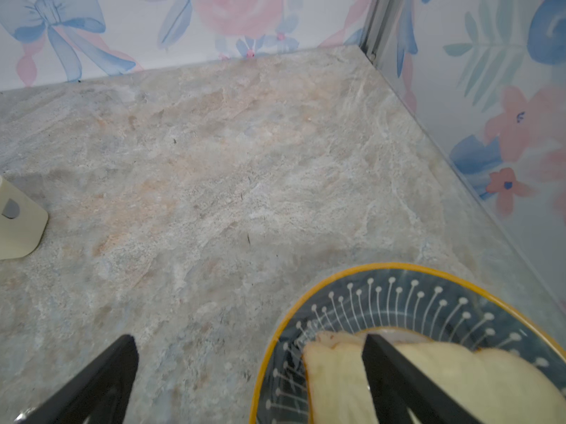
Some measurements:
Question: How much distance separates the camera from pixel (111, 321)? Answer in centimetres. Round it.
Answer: 19

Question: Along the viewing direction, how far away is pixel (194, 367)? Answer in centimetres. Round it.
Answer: 18

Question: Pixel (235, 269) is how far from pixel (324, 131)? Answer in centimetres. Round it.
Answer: 21

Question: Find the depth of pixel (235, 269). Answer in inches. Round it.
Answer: 9

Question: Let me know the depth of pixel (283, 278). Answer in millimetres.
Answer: 218

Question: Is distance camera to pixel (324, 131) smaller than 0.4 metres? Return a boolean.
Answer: True

